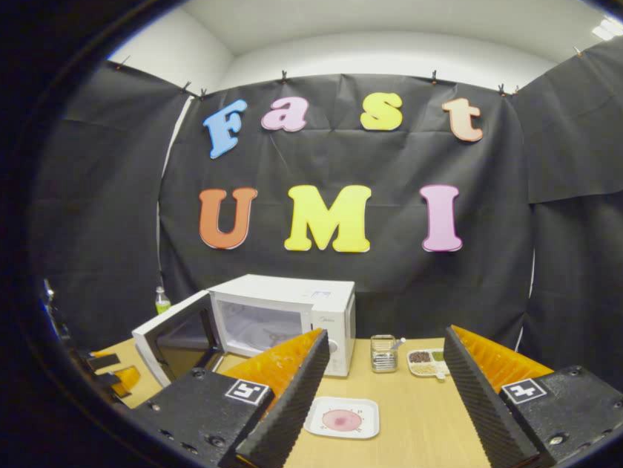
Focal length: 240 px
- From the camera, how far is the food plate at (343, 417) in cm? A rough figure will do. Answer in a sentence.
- In this image, the depth of the food plate at (343, 417) is roughly 37 cm.
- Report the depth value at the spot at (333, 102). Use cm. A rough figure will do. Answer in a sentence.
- The distance between the lens and the spot at (333, 102) is 101 cm.
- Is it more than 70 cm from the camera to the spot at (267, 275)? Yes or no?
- yes
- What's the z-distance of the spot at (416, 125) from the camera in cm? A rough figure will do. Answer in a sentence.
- The spot at (416, 125) lies at roughly 91 cm from the camera.
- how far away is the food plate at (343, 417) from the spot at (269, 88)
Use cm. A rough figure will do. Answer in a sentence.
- The direct distance between the spot at (269, 88) and the food plate at (343, 417) works out to 156 cm.
